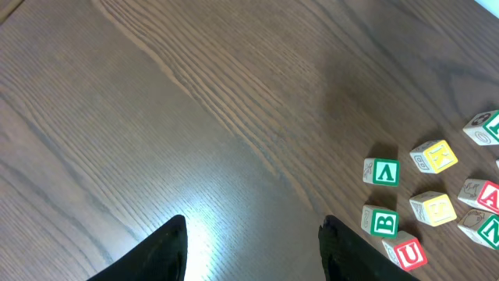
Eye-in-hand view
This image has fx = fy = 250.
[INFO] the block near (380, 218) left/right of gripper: Right
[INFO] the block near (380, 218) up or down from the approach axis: Down
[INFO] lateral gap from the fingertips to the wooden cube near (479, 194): 26.2 centimetres right
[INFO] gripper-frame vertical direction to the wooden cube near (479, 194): Down
